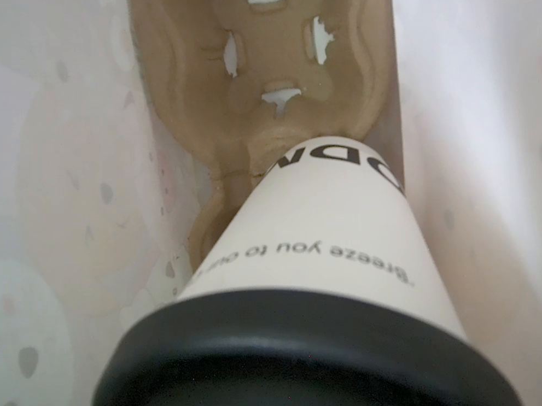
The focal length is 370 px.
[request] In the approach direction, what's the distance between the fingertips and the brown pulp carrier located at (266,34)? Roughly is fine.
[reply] 14 centimetres.
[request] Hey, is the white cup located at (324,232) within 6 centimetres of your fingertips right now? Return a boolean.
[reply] True
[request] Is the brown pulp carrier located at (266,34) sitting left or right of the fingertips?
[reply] Left.
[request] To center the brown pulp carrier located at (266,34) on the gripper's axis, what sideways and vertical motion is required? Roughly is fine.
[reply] Left by 2 centimetres / up by 7 centimetres.
